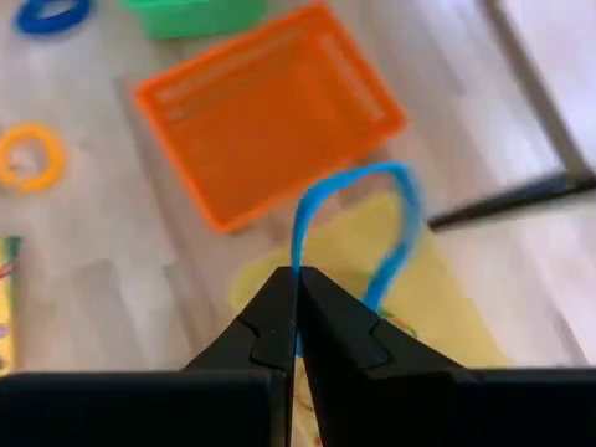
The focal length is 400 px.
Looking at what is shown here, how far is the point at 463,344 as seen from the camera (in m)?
0.27

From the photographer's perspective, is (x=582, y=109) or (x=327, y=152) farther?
(x=327, y=152)

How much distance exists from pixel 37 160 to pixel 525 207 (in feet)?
1.27

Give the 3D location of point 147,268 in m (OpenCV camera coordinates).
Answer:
(-0.109, 0.033, 0.286)

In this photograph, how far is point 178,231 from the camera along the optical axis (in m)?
0.29

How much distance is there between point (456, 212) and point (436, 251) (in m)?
0.04

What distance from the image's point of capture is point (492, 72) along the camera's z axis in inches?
14.55

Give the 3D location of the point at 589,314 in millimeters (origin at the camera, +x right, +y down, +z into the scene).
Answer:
(231, 73, 339)

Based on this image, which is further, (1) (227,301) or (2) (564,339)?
(2) (564,339)

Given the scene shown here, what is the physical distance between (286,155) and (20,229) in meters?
0.20

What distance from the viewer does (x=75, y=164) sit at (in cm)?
29.1

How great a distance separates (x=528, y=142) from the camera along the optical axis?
36.1 centimetres

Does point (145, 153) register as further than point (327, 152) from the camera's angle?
No

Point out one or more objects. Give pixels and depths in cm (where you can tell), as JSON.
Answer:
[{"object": "blue rubber band", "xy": [360, 230]}, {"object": "orange tray", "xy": [268, 112], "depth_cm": 32.3}, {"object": "yellow tray", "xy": [455, 335], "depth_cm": 27.1}]

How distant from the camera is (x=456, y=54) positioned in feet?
1.21

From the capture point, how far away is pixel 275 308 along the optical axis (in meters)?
0.08

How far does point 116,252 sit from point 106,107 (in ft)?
0.38

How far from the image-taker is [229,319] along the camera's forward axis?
0.950ft
